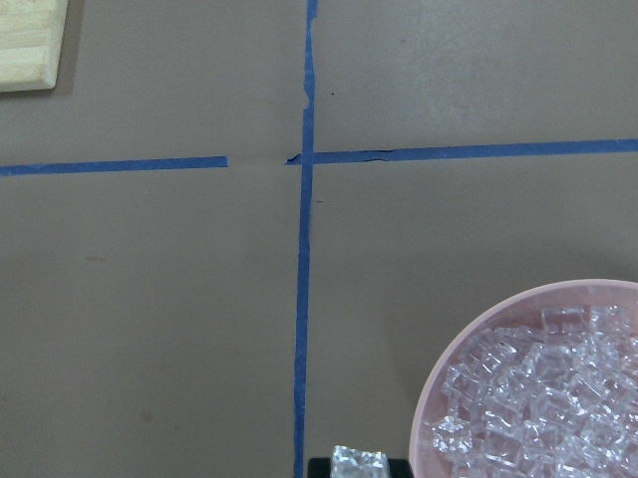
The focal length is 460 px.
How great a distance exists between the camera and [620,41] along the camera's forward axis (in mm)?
364

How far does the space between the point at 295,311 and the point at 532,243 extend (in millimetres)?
192

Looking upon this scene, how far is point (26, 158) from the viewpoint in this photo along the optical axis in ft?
1.46

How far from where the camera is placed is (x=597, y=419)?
280 millimetres

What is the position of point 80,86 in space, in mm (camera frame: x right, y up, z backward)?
(-234, 148, -449)

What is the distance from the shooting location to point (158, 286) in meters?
0.40

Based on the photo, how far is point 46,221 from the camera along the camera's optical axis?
43.0 cm

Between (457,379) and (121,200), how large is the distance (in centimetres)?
32.2

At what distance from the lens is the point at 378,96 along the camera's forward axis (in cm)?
39.3

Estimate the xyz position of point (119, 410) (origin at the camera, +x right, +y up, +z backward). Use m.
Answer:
(-0.169, -0.146, -0.387)

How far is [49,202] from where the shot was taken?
1.421ft

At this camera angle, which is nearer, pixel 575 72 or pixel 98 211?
pixel 575 72

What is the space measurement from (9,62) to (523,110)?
0.48 m

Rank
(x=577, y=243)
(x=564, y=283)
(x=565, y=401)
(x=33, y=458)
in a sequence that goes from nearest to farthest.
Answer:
(x=564, y=283) < (x=565, y=401) < (x=577, y=243) < (x=33, y=458)

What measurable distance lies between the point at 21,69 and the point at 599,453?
570 mm

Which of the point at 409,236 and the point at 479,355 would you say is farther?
the point at 409,236

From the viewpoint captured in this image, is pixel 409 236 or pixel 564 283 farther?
pixel 409 236

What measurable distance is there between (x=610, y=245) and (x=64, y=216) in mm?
462

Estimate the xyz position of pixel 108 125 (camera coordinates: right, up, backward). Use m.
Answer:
(-0.201, 0.106, -0.436)

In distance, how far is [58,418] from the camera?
15.58 inches

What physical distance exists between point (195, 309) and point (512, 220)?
26.7 centimetres

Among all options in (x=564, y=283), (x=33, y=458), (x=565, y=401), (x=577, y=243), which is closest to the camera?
(x=564, y=283)

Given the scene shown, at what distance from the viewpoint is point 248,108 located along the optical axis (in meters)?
0.41
